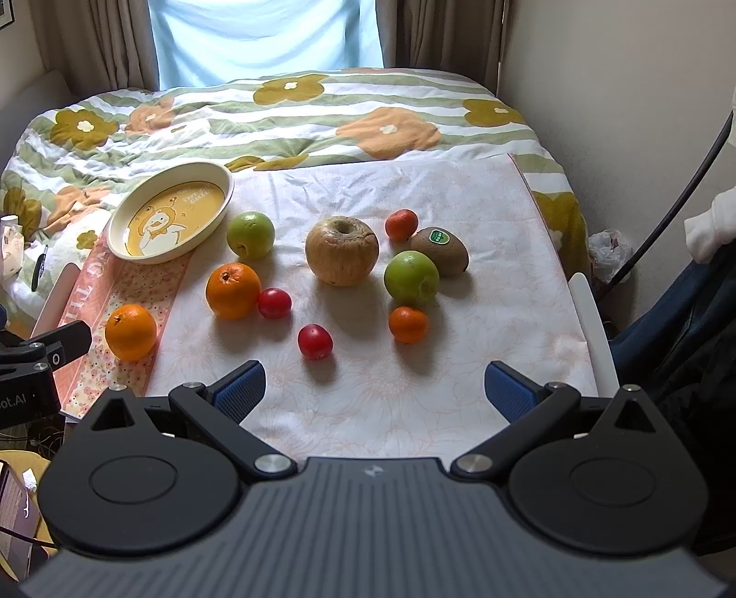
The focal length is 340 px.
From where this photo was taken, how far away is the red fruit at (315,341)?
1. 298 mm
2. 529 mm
1. 298 mm
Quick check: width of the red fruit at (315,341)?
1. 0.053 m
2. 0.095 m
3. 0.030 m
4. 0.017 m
3. 0.030 m
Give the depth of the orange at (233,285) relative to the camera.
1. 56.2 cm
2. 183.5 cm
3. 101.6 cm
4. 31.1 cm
4. 31.1 cm
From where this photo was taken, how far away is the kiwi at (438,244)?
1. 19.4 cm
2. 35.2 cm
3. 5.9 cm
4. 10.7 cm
2. 35.2 cm
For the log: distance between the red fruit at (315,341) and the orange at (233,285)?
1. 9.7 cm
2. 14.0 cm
1. 9.7 cm
